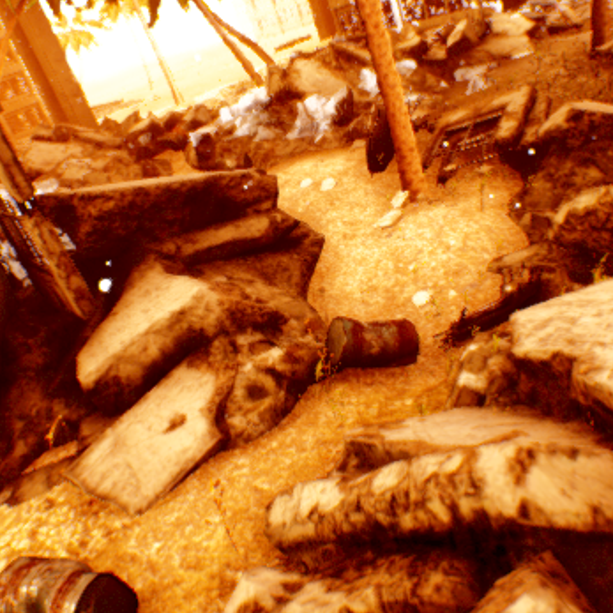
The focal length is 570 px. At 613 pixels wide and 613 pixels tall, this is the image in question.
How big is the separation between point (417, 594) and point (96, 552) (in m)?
2.78

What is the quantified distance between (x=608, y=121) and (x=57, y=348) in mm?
8158

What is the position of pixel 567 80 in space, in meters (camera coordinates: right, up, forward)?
(6.61, 5.76, 13.75)

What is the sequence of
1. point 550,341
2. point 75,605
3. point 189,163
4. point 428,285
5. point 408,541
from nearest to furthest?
point 408,541, point 75,605, point 550,341, point 428,285, point 189,163

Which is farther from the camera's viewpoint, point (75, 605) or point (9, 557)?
point (9, 557)

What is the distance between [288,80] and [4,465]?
44.6 ft

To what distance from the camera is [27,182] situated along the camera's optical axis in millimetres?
5816

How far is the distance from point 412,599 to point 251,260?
5780mm

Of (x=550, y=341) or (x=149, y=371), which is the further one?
(x=149, y=371)

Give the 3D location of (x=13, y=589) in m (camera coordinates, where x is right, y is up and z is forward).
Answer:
(-1.93, -1.83, 3.95)

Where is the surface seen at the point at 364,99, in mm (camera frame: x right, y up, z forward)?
(1717, 6156, 16091)

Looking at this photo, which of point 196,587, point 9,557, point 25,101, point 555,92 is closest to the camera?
point 196,587

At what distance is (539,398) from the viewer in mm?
4573

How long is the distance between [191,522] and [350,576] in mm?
1695

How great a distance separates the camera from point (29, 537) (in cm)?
513

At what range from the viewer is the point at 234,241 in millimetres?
8208

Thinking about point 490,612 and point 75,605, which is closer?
point 490,612

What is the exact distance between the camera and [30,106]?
5088cm

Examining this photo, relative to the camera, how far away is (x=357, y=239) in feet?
29.7

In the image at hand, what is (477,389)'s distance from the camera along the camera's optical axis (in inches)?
201

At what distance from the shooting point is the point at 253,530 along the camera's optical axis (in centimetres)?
447

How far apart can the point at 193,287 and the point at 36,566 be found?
310cm

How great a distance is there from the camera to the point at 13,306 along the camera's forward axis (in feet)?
25.2
